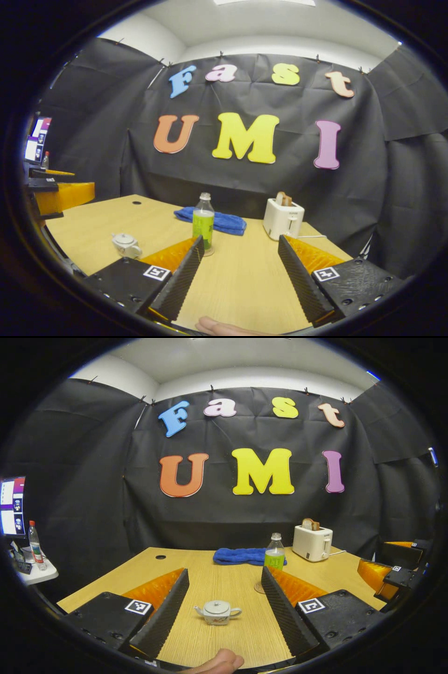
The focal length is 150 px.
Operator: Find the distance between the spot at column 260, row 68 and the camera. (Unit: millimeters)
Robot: 864
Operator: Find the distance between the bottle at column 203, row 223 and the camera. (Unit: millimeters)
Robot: 388
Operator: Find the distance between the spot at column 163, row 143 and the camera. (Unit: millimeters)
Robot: 1002
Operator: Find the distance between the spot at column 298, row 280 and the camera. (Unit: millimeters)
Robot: 63
